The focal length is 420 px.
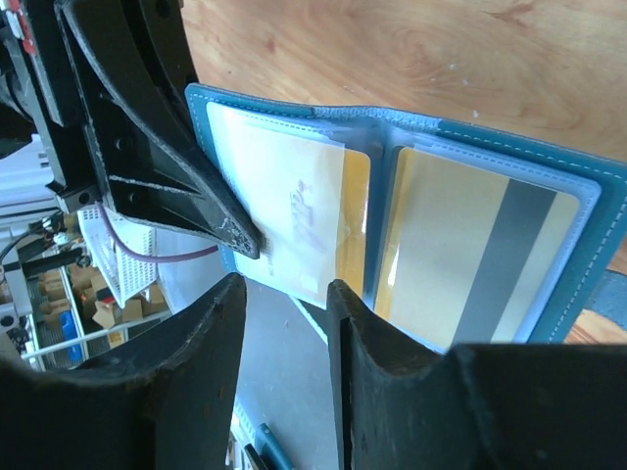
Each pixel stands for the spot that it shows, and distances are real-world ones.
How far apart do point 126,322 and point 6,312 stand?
3408 mm

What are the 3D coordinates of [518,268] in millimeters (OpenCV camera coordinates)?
(63, 10, 131)

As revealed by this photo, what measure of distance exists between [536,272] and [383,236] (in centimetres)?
5.1

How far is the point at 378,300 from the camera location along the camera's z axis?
17.2 centimetres

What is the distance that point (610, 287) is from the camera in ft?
0.720

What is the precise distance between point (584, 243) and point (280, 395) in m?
0.533

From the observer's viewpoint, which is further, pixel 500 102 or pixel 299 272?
pixel 500 102

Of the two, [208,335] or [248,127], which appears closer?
[208,335]

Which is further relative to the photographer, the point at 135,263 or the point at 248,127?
the point at 135,263

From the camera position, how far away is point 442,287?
0.496 ft

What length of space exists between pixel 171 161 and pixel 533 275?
0.489 ft

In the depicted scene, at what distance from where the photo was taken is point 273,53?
429 mm

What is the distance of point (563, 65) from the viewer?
0.707ft

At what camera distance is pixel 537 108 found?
0.231 m

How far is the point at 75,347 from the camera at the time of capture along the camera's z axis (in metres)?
3.967

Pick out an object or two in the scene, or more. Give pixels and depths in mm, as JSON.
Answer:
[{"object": "pale card", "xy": [282, 211], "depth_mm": 173}, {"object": "gold card", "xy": [468, 255], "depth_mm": 138}]

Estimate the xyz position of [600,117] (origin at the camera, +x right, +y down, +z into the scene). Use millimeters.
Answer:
(140, -58, 208)

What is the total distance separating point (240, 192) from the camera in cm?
17.9
